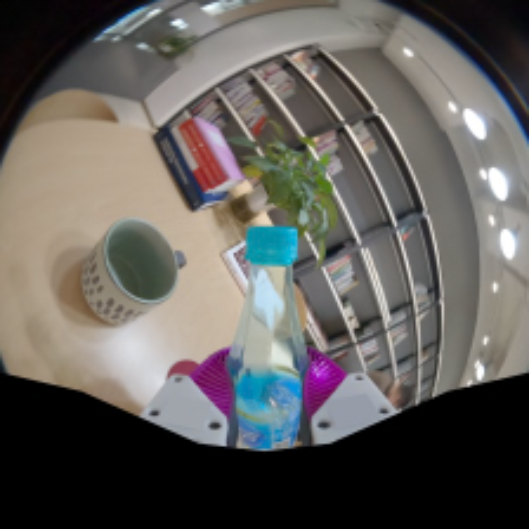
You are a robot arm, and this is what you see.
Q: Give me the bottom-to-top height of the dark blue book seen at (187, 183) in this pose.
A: 46 millimeters
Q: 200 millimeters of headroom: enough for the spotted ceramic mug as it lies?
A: Yep
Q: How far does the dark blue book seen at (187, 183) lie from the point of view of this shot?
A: 437 millimeters
